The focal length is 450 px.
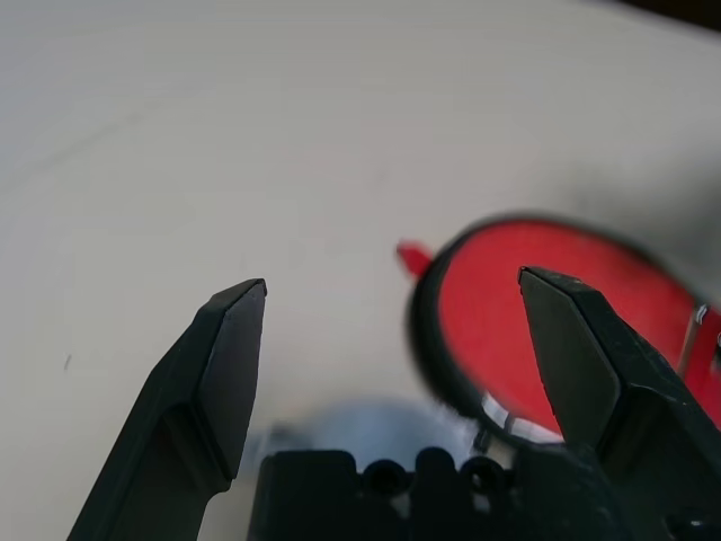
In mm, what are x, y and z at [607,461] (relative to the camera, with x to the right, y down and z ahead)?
(46, 35, 82)

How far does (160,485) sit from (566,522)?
2.38 inches

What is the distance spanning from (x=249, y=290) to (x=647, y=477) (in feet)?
0.295

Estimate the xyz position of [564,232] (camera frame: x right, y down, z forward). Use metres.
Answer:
(0.155, -0.031, 0.337)

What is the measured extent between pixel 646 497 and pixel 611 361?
0.074 ft

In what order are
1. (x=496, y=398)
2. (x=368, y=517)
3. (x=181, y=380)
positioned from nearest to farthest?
(x=368, y=517) < (x=181, y=380) < (x=496, y=398)

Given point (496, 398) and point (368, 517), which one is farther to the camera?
point (496, 398)

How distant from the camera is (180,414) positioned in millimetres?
76

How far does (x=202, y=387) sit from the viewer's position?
0.262 ft

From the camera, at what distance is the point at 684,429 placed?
2.63 inches

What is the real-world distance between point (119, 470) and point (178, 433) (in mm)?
12

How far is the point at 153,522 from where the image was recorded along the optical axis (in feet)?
0.225

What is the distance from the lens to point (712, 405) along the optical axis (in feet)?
0.842

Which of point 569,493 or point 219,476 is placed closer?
point 569,493

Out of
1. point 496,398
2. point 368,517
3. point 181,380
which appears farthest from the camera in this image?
point 496,398

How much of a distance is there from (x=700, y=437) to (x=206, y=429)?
80 millimetres

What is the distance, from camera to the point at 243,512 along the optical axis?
0.201 m

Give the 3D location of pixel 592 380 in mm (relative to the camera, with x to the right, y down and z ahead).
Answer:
(45, 21, 85)

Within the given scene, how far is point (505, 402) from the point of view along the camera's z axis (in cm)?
24.5

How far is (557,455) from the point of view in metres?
0.064

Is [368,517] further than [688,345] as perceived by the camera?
No

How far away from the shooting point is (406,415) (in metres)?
0.236

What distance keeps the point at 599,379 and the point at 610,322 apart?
0.045 feet
